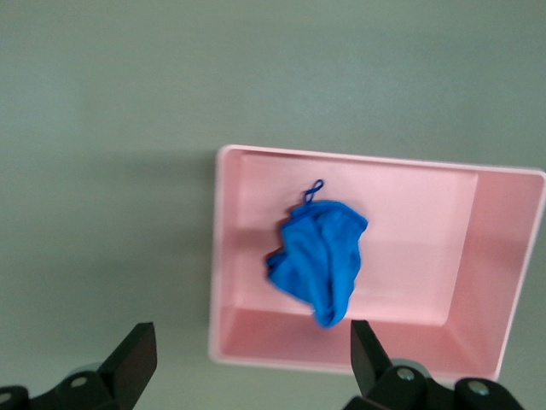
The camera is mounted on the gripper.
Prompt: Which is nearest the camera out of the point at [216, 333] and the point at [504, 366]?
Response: the point at [216, 333]

